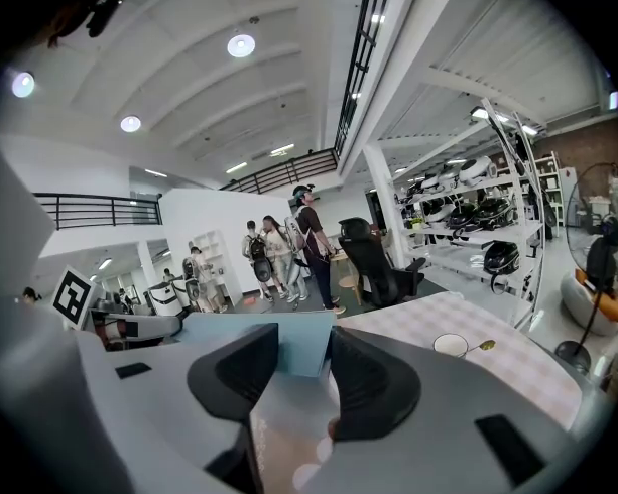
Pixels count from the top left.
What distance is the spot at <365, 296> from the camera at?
1.32 meters

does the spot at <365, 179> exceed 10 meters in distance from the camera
No

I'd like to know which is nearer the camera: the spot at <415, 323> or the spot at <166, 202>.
The spot at <415, 323>

